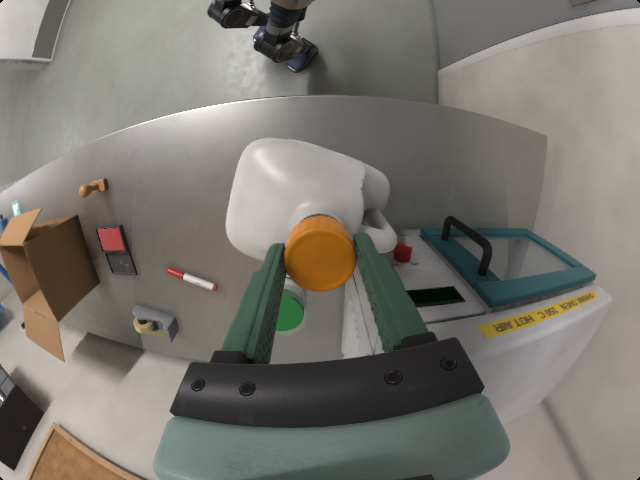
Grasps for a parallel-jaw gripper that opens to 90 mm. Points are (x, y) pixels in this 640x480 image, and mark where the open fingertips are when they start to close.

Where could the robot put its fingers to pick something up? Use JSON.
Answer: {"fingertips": [[187, 285], [194, 266]]}

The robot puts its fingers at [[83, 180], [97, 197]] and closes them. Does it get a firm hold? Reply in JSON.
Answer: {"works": true}

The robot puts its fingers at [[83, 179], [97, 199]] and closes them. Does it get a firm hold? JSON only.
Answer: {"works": true}

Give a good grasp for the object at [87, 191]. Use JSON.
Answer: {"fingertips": [[87, 179], [91, 199]]}

